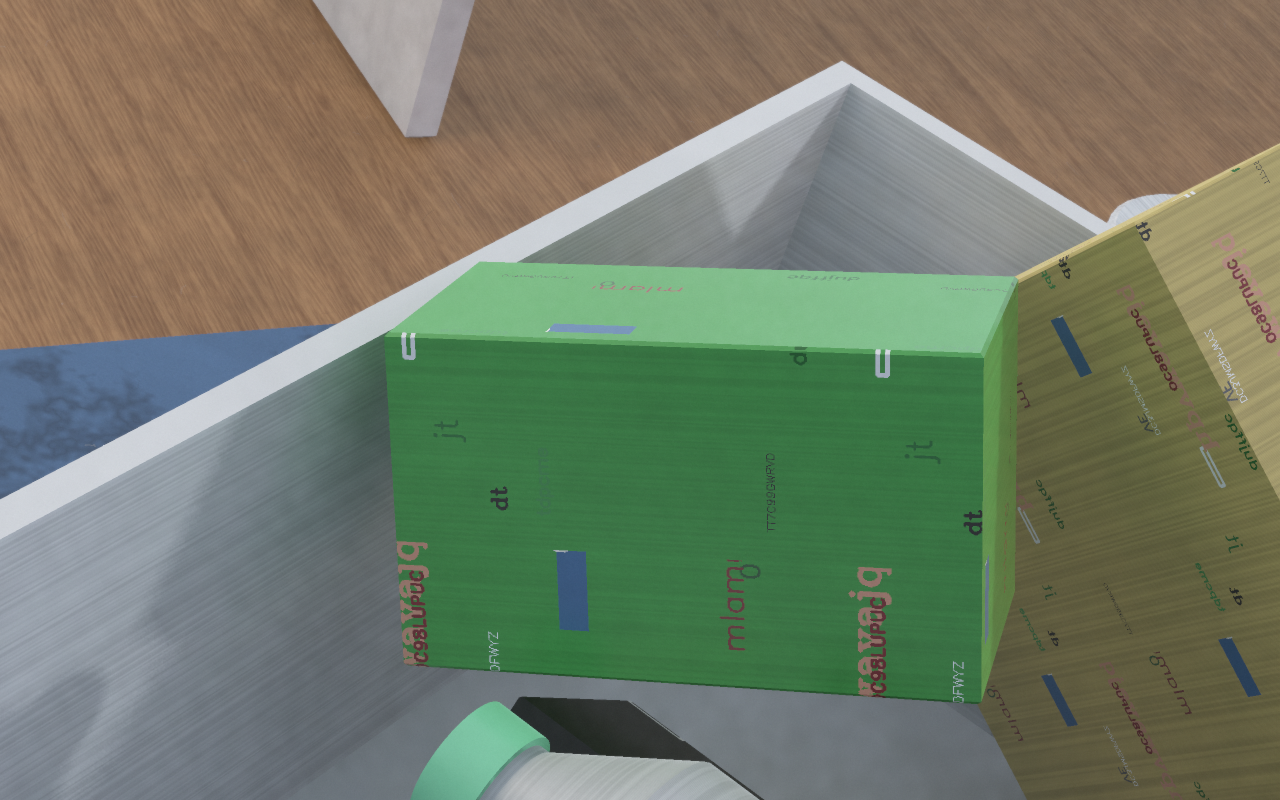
Query: How far does the camera sit from the box at column 709, row 476?
Result: 0.538 m
Query: More than 1 m between the camera and point column 991, row 714?
Result: No
Query: Can you see whether point column 101, row 729 or point column 214, row 89 is farther from the camera?
Result: Point column 214, row 89
Query: camera distance: point column 362, row 207 less than point column 968, row 129?
Result: Yes
